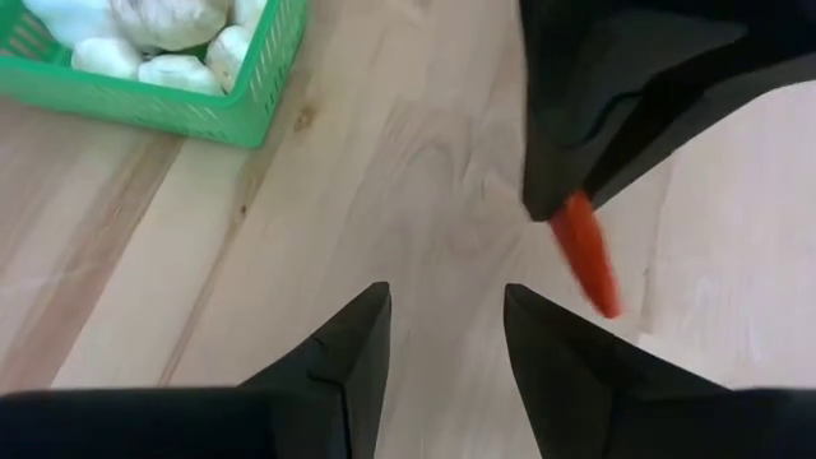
Is the green basket near <225, 119> more or less of a hazard to an arm working on the right side of the view than to one on the left?
=> less
Which way, right or left, should you tell someone standing in front of the camera and facing it to turn so the green basket near <225, 119> is straight ahead?
=> right
